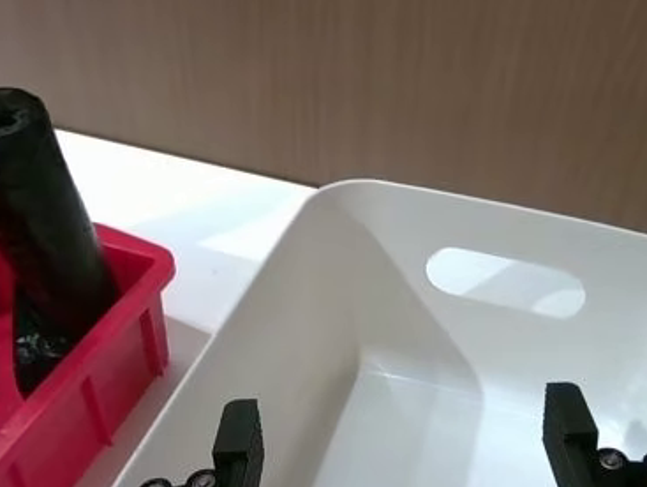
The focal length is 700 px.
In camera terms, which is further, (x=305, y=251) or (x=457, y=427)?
(x=457, y=427)

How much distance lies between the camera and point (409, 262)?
1.154ft

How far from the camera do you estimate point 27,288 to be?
324 mm

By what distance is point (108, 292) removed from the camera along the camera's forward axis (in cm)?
34.1

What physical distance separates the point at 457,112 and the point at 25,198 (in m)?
0.278

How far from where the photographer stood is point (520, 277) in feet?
1.102

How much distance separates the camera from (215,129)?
0.542 metres

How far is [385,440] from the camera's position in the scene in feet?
1.184

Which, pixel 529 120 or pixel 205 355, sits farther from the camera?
pixel 529 120

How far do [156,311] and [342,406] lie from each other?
0.360 ft

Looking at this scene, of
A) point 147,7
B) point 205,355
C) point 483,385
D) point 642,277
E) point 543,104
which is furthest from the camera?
point 147,7

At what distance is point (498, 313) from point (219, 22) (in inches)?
11.07

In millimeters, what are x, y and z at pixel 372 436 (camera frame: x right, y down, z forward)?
(26, 99, 363)

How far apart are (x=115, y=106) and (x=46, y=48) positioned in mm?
67

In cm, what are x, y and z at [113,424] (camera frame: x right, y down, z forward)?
(-10.4, 9.0, 36.2)

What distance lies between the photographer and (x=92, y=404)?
0.334 m

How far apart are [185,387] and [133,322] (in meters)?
0.103

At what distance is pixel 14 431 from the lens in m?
0.281

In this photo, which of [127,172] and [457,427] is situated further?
[127,172]

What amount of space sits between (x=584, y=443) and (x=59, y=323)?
0.848ft

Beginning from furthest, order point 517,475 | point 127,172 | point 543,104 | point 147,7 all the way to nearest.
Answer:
1. point 127,172
2. point 147,7
3. point 543,104
4. point 517,475

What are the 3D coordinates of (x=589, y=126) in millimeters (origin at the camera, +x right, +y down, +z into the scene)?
(171, -75, 429)

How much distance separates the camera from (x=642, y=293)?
12.43 inches
